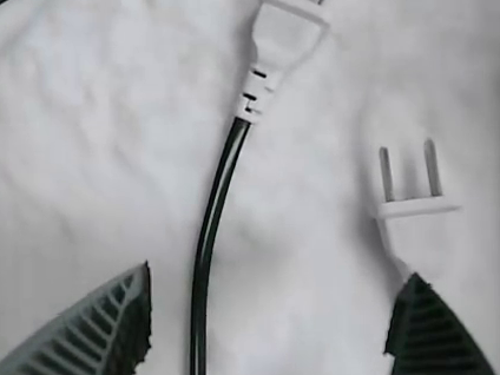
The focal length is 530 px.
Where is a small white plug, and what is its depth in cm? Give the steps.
Location: (413, 229)
Edges: (377, 222), (449, 200)
Apparent size = √((449 − 377)² + (222 − 200)²) = 75 px
True size ≈ 2.0 cm
Depth = focal length × true size ÷ apparent size = 530 × 2.0 ÷ 75 = 14.1 cm
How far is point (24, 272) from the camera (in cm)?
17.0
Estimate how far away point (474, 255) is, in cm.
14.9
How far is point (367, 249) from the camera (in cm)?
15.4
